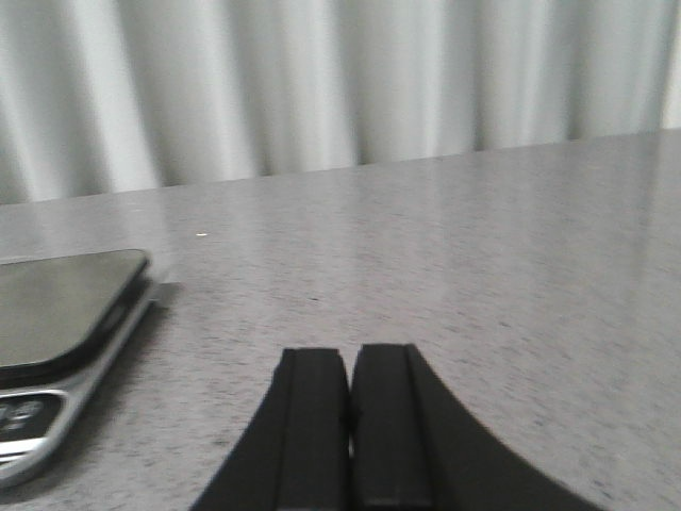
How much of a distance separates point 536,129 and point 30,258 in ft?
1.987

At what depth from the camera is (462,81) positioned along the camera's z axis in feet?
2.153

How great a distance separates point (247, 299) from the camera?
379mm

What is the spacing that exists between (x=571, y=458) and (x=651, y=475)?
0.028 metres

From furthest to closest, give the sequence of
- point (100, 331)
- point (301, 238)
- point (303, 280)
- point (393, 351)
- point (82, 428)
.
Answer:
point (301, 238), point (303, 280), point (100, 331), point (82, 428), point (393, 351)

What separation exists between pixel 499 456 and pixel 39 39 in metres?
0.790

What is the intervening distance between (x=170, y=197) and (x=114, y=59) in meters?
0.190

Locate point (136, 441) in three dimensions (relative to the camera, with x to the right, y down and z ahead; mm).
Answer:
(-101, 96, 255)

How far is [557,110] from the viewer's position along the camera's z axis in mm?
672

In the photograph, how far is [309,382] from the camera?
9.5 centimetres

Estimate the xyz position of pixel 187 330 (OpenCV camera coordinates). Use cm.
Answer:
(-10.5, 5.7, 34.9)

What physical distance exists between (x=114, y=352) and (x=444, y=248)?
0.249 metres

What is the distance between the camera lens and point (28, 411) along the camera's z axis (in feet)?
0.827

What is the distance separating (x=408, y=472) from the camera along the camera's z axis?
0.076 meters

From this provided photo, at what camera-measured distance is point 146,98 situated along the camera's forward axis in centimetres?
70.1

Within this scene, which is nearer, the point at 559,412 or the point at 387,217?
the point at 559,412

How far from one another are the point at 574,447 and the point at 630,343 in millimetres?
88

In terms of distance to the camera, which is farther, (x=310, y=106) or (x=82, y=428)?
(x=310, y=106)

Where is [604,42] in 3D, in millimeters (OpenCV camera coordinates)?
(319, -248, 645)

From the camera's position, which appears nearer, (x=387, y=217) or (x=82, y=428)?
(x=82, y=428)

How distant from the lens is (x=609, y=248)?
382mm

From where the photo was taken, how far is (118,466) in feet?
0.793

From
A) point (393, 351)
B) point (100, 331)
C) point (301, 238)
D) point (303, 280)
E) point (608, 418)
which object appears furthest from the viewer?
point (301, 238)
